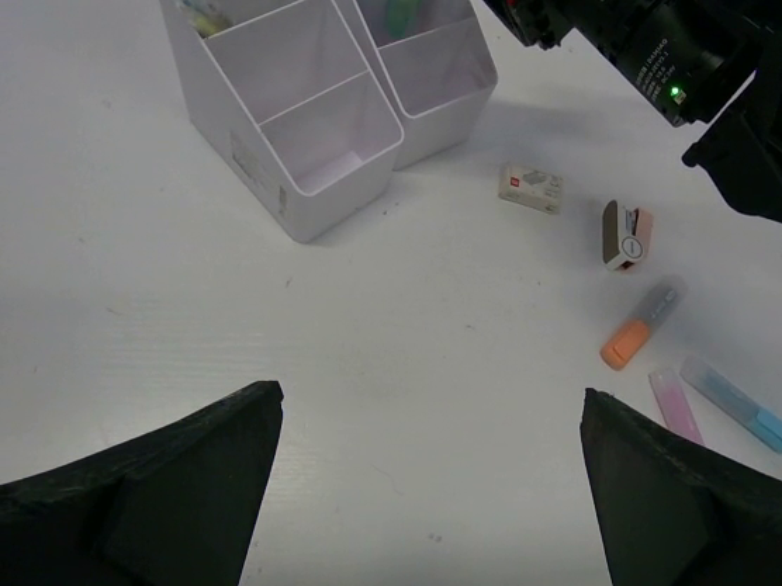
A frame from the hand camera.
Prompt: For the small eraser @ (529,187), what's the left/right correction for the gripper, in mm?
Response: right 72 millimeters

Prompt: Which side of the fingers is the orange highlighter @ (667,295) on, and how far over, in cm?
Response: right 19.7 centimeters

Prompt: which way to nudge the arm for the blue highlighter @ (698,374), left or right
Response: right

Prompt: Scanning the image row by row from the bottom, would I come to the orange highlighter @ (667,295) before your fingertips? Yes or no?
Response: no

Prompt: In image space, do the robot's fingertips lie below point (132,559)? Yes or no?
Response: no

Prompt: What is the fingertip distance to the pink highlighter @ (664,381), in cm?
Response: ~37.7 centimeters

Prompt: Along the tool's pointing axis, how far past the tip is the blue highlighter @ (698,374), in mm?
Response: ~201 millimeters

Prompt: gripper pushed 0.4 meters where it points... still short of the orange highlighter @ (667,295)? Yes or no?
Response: no

